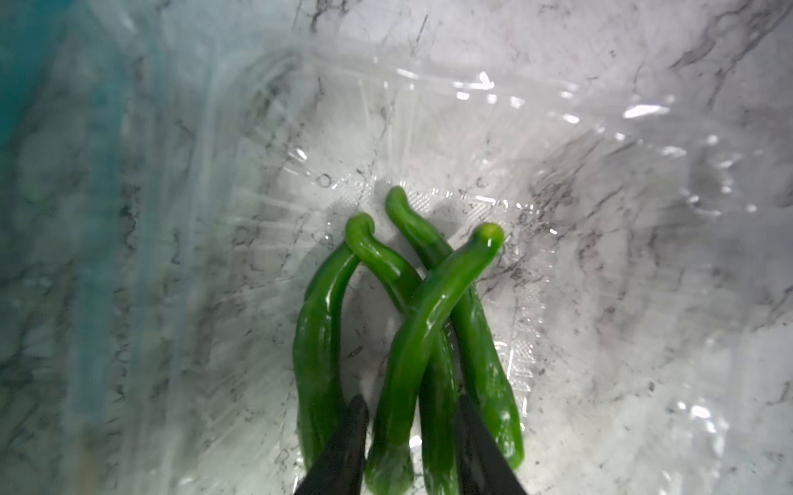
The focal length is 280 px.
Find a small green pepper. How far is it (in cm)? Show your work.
Location: (318, 335)
Endpoints: (292, 353), (339, 358)
Span in the image = sqrt((339 - 292)^2 + (358 - 353)^2) = 47 px
True span ≈ 1.7 cm
Depth = focal length * true span / span in the image = 280 * 1.7 / 47 = 10.1 cm
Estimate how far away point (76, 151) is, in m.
0.10
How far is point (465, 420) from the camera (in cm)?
8.1
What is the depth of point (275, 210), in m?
0.11
